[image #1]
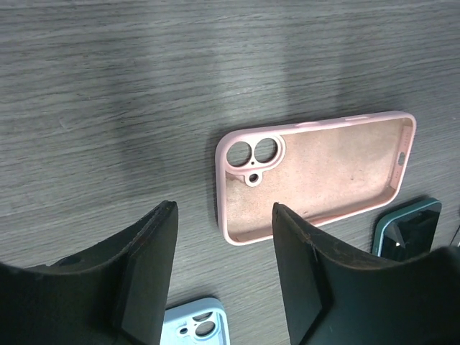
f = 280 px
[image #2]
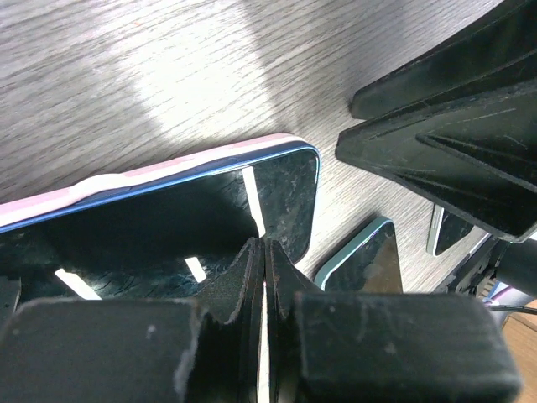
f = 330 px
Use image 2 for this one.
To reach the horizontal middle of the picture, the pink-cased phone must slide right.
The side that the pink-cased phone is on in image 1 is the right.
